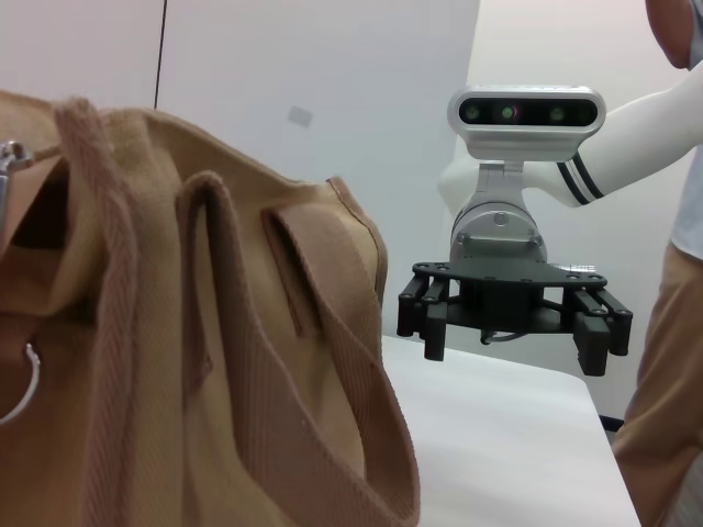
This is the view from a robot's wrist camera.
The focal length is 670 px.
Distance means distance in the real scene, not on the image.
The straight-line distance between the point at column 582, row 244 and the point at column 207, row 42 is 1.28 m.
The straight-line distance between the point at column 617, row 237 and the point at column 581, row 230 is 0.10 m.
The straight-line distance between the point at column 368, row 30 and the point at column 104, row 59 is 0.36 m.
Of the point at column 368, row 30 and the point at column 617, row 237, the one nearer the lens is the point at column 368, row 30.
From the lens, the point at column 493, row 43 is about 1.72 m away.
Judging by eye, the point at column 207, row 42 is 0.93 m from the camera.
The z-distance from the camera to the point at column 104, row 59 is 0.91 m.
